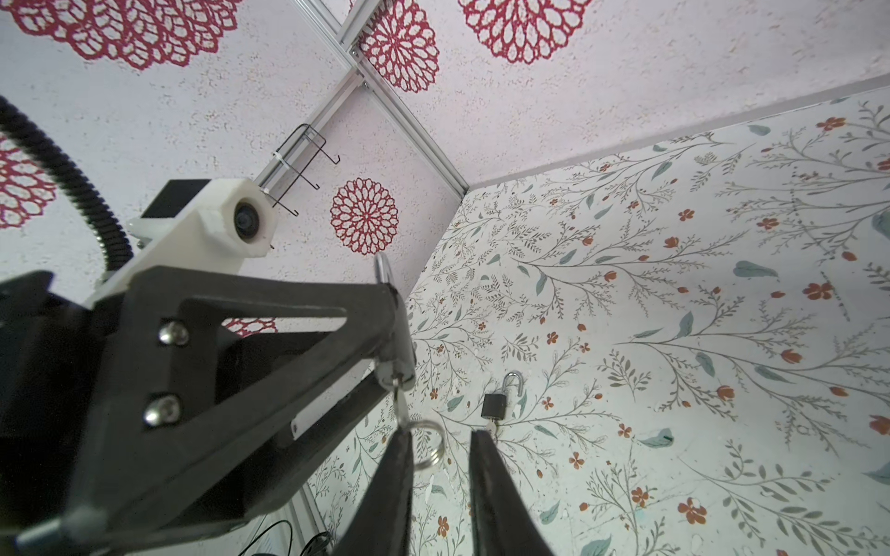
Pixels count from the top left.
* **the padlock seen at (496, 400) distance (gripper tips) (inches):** 13.2
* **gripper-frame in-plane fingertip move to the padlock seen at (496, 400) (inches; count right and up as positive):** [2.9, -9.2]
